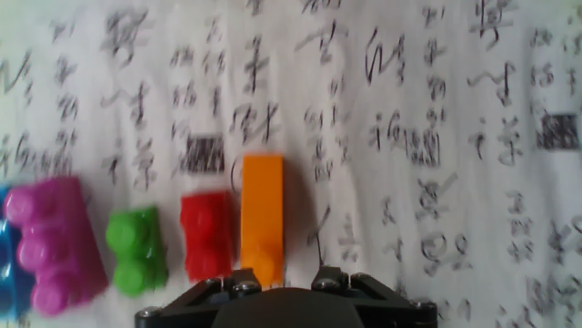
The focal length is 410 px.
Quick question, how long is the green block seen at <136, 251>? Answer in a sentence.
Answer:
It's 2.4 inches long.
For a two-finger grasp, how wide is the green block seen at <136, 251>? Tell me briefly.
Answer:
1.4 inches or so.
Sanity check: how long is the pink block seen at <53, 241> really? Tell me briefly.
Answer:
3.6 inches or so.
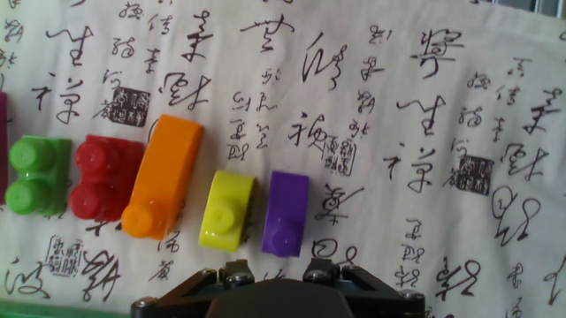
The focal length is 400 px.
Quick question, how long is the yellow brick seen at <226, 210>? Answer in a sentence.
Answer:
It's 2.3 inches long.
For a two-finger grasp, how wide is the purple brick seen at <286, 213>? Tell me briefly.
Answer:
1.2 inches or so.
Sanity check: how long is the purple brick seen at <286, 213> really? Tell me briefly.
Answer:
2.6 inches or so.
